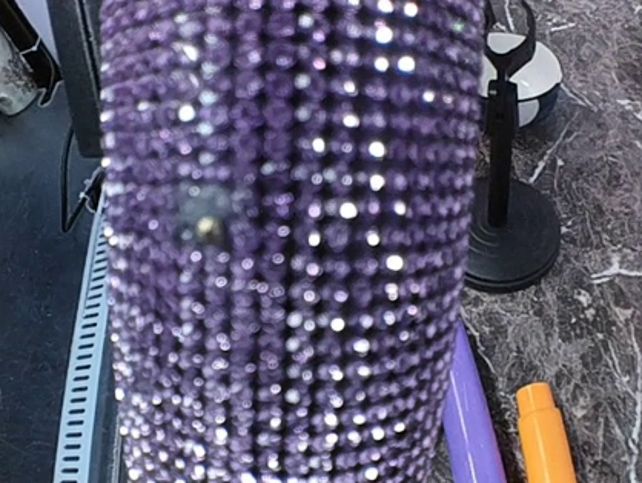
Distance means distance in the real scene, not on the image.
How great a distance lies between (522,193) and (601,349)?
0.15 meters

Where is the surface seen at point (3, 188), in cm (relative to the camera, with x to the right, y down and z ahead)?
(-43.4, -8.0, 63.2)

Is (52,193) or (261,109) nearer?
(261,109)

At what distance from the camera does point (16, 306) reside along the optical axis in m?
0.50

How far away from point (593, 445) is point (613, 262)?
0.15 metres

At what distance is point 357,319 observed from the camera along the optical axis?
0.05m

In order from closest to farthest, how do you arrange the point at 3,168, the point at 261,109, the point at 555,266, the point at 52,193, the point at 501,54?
the point at 261,109, the point at 501,54, the point at 555,266, the point at 52,193, the point at 3,168

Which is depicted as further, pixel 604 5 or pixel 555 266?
pixel 604 5

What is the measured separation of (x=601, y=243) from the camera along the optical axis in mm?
411

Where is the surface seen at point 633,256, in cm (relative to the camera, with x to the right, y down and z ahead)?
(26.7, 0.8, 39.7)

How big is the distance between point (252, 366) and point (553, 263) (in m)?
0.41

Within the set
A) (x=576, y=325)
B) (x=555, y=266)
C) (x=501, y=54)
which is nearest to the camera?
(x=501, y=54)

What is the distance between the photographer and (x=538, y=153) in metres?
0.48

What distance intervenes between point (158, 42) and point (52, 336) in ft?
1.66

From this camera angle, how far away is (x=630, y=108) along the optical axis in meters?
0.49

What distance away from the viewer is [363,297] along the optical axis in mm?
47

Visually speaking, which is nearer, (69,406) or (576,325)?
(576,325)

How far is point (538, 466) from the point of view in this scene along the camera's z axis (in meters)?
0.30

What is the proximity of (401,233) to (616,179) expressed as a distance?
48.4 centimetres

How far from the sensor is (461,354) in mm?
357

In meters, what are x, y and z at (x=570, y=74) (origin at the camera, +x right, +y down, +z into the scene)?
(0.283, -0.190, 0.534)

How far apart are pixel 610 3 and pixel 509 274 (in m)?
0.48

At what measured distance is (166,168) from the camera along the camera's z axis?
46mm
